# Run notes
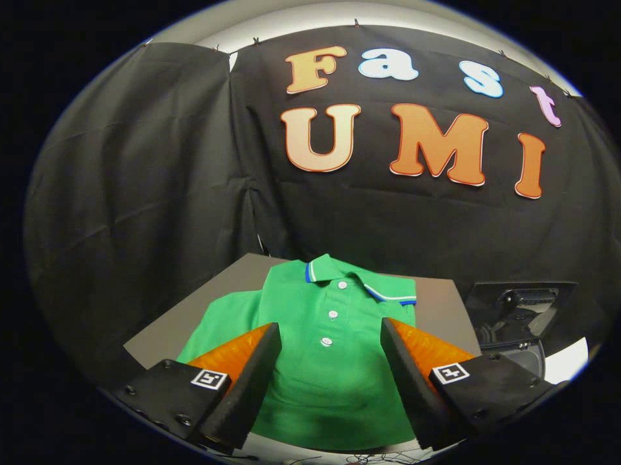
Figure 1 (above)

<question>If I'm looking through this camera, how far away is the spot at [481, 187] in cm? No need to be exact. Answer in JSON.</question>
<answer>{"answer_cm": 61}</answer>
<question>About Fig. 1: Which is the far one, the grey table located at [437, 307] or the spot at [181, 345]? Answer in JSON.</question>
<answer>{"answer": "grey table located at [437, 307]"}</answer>
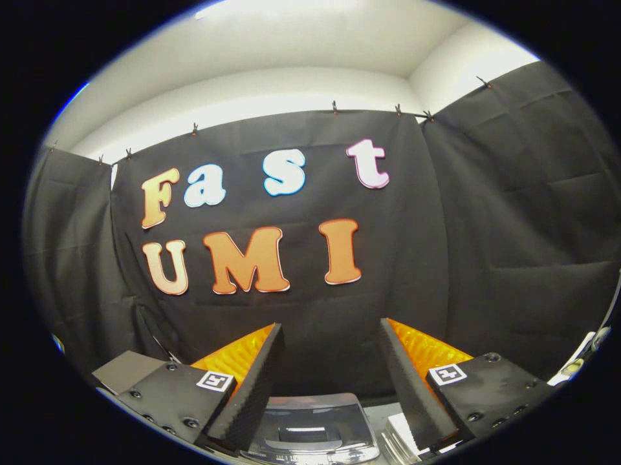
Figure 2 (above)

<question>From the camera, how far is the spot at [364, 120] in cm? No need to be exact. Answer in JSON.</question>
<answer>{"answer_cm": 104}</answer>
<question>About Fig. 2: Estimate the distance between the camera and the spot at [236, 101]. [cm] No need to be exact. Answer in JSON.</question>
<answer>{"answer_cm": 136}</answer>
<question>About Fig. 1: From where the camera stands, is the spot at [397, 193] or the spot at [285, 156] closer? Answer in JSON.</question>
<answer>{"answer": "spot at [397, 193]"}</answer>
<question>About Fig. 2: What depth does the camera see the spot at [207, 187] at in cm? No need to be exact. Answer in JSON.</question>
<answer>{"answer_cm": 99}</answer>
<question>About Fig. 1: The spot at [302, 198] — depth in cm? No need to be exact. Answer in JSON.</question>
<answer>{"answer_cm": 96}</answer>
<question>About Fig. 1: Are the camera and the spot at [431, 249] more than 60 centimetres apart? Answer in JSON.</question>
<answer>{"answer": true}</answer>
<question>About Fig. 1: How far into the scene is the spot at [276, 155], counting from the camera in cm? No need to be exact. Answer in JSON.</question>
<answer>{"answer_cm": 92}</answer>
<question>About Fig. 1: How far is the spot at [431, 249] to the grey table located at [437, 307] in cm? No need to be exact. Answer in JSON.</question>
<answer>{"answer_cm": 63}</answer>
